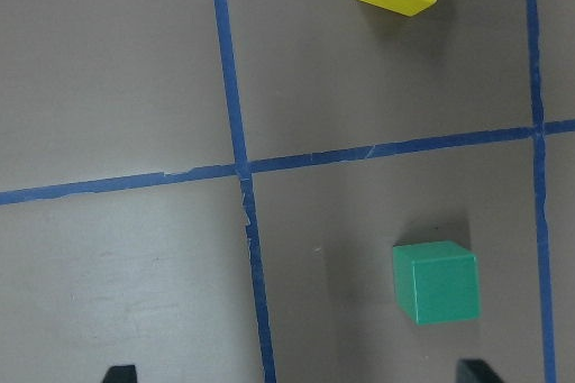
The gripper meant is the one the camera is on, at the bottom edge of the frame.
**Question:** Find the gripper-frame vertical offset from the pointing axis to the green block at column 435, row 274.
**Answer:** 3.3 centimetres down

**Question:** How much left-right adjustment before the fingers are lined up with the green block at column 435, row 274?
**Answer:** 12.2 centimetres to the right

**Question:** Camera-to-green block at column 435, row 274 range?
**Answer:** Roughly 38.7 centimetres

